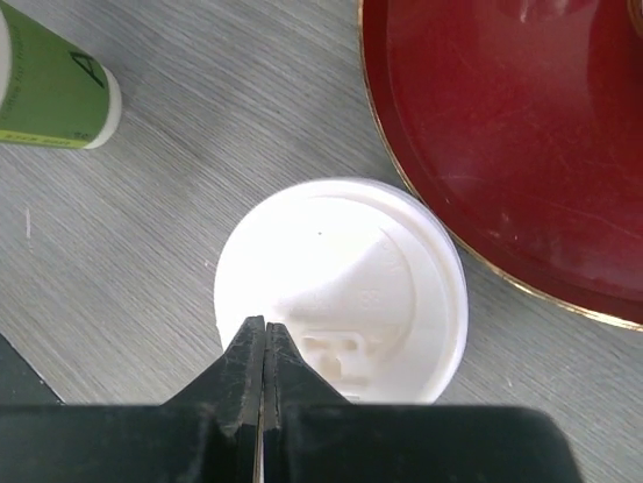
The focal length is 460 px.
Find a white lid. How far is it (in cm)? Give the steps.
Position in the image: (344, 261)
Edge pixels: (230, 235), (465, 331)
Apparent span = √((465 - 230)² + (331 - 235)²) = 254 px
Physical span ≈ 8.2 cm
Distance from the camera = focal length · physical span / apparent span = 460 · 8.2 / 254 = 14.9 cm
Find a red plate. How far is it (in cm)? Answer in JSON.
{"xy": [507, 101], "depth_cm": 22.3}
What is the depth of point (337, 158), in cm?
26.3
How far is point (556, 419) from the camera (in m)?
0.230
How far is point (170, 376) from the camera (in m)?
0.324
